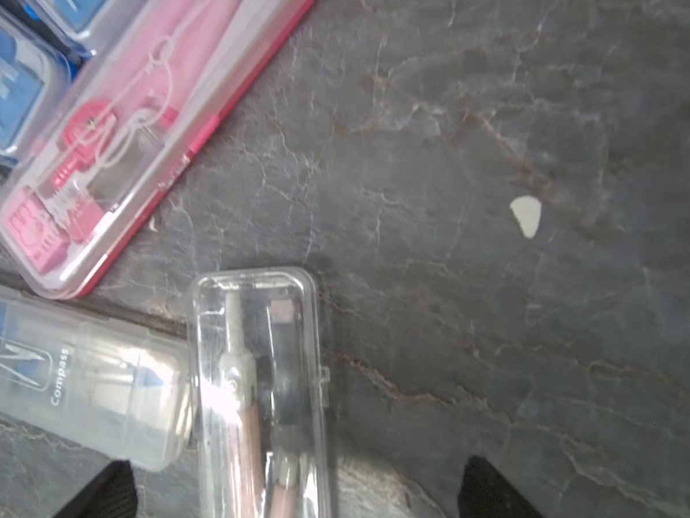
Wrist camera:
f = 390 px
- How far is the spot at (29, 182) from where the picture was taken? Measure in mm. Answer in a sentence.
- The spot at (29, 182) appears at a camera distance of 141 mm.
- am i right that the spot at (176, 283) is further from camera than the spot at (486, 465)
(yes/no)
- yes
- depth of the spot at (154, 140)
Measure in mm. Answer in a sentence.
- The range from the camera to the spot at (154, 140) is 135 mm.
- Estimate how far from the lens the spot at (139, 94) is. Measure in mm. Answer in a sentence.
- The camera depth at the spot at (139, 94) is 137 mm.
- Distance of the spot at (45, 271) from the lens? Measure in mm. Answer in a sentence.
- The depth of the spot at (45, 271) is 138 mm.
- In this picture, how far from the camera is the spot at (135, 443)? Measure in mm. Answer in a sentence.
- From the viewpoint of this photo, the spot at (135, 443) is 129 mm away.
